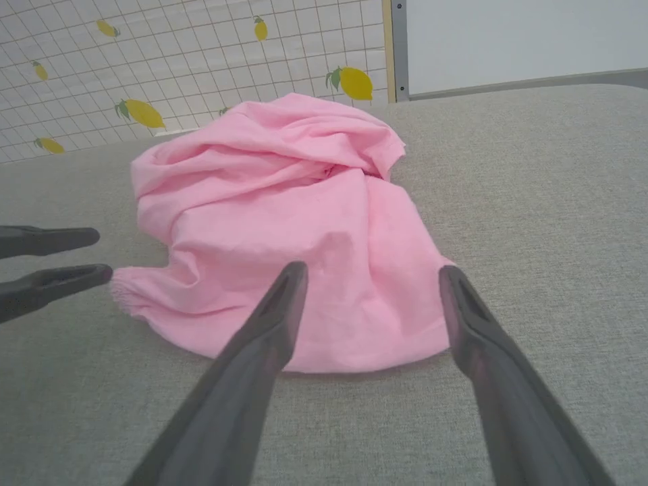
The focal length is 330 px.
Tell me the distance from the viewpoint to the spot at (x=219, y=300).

That's 184 mm.

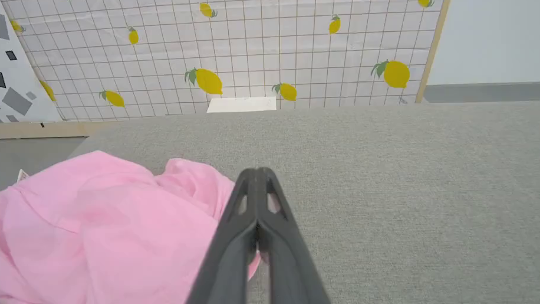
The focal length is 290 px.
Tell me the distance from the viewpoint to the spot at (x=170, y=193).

That's 221 mm.

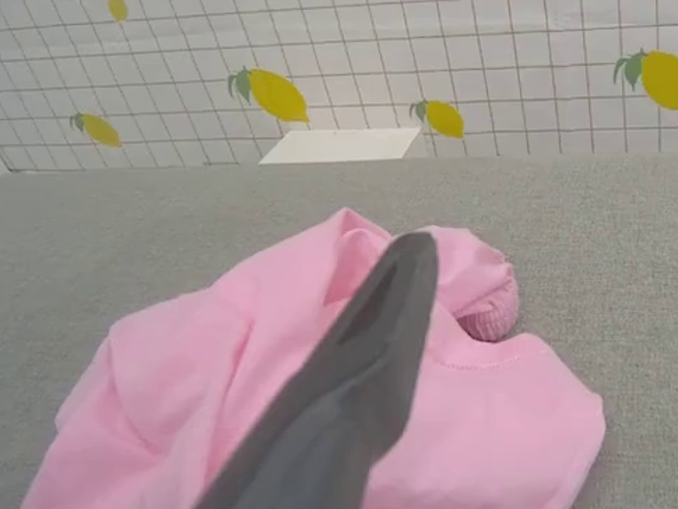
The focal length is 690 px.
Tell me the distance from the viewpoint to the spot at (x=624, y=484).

That's 231 mm.

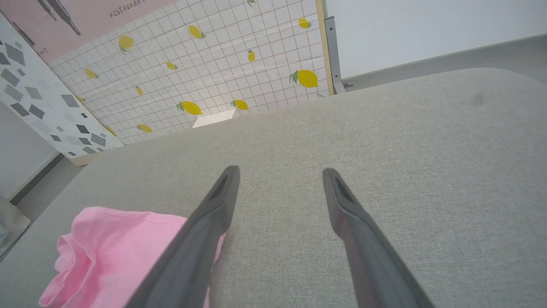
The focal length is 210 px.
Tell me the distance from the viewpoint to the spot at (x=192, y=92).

That's 933 mm.

